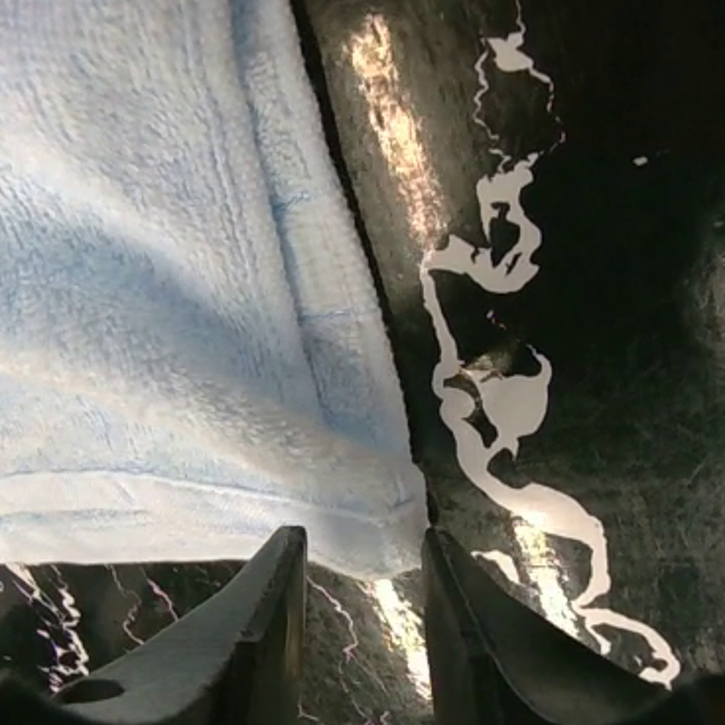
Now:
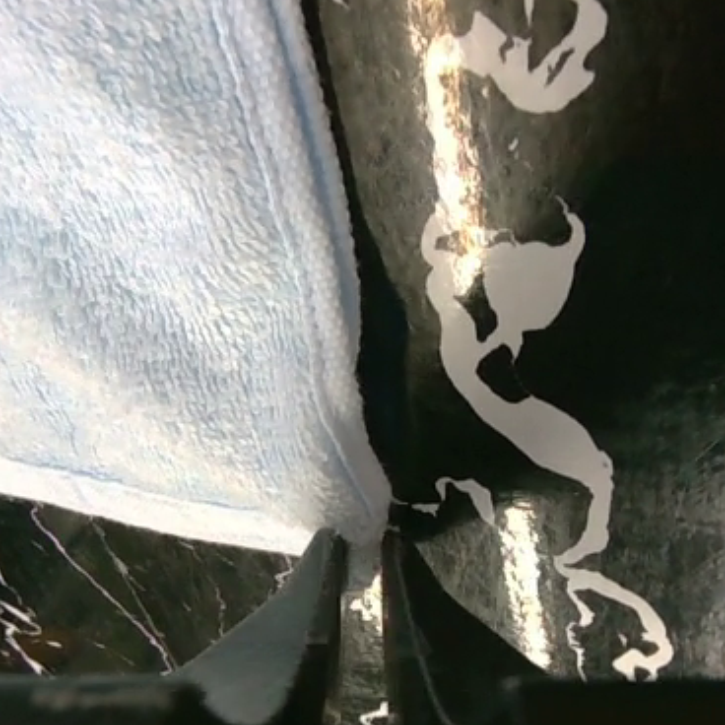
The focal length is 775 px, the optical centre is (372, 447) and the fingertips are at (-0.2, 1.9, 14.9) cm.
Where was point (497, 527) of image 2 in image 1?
[522, 583]
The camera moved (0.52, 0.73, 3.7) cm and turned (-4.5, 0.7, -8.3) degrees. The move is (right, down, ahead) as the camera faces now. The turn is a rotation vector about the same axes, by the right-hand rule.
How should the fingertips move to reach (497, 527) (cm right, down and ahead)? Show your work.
In image 1: (522, 583)
Lens distortion: small, but the point shifts too little to triangulate reliably
Depth by eye ≈ 14.0 cm
Right of the camera = (x - centre x) × depth / focal length = (497 - 372) × 14.0 / 775 = 2.3 cm
Down from the camera = (y - centre y) × depth / focal length = (527 - 447) × 14.0 / 775 = 1.4 cm
Offset = (right, down, depth) - fingertips = (2.3, 1.4, 14.0) - (-0.2, 1.9, 14.9) = (2.5, -0.5, -0.9) cm
If I closed now, would that point be between the fingertips? maybe
